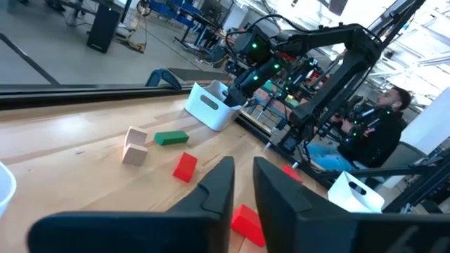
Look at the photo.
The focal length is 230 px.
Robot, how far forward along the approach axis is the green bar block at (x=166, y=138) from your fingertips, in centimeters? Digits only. 31.2
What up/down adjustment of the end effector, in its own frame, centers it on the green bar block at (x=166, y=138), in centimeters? 11.2 down
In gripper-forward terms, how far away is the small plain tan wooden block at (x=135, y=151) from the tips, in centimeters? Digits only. 21.3
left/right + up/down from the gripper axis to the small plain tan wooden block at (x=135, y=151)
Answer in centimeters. 14.8 left and 9.4 down
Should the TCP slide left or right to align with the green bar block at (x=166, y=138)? left
